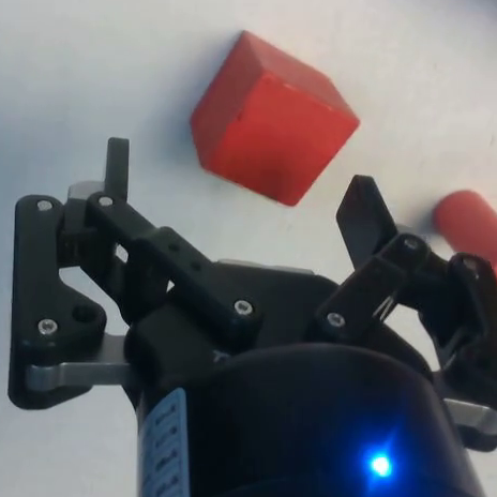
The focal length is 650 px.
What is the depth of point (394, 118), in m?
0.325
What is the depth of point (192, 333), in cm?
14.1
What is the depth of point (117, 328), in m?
0.415
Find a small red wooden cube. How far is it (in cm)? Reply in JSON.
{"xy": [273, 116], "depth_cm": 26.5}
